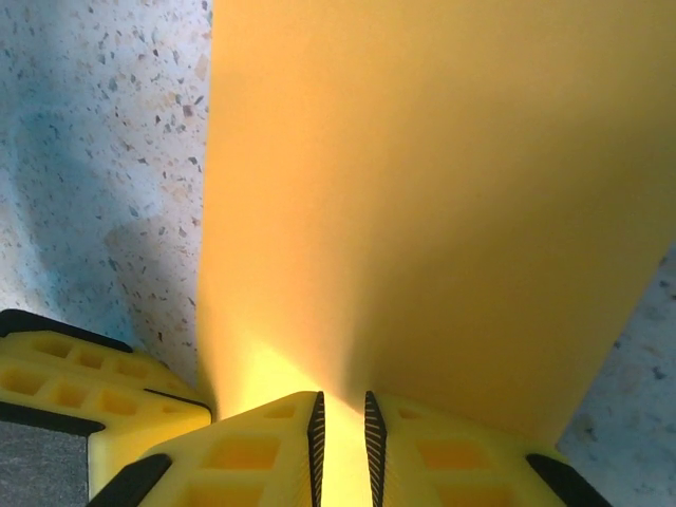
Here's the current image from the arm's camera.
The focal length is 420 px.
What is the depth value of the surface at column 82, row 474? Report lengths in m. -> 0.099 m
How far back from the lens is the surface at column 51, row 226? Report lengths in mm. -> 153 mm
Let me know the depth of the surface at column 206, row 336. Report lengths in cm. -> 12.3 cm
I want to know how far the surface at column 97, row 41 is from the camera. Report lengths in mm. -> 108 mm
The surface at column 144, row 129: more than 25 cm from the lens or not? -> No
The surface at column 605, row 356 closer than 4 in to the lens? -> Yes
